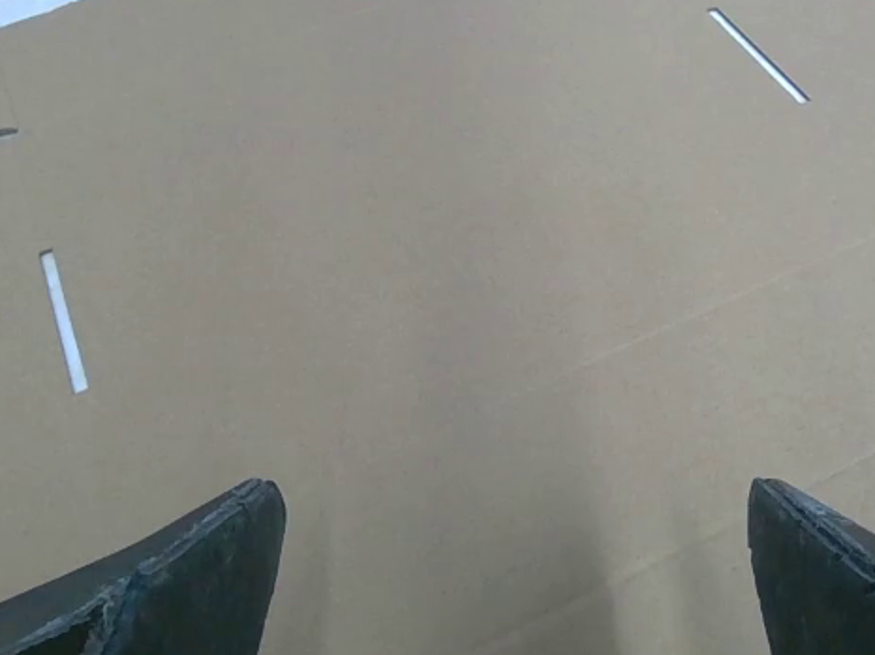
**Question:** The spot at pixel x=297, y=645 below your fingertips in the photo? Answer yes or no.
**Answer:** Yes.

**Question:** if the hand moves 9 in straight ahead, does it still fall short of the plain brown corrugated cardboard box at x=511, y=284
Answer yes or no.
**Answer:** No.

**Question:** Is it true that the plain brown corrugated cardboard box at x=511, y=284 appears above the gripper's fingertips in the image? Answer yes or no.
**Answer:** Yes.

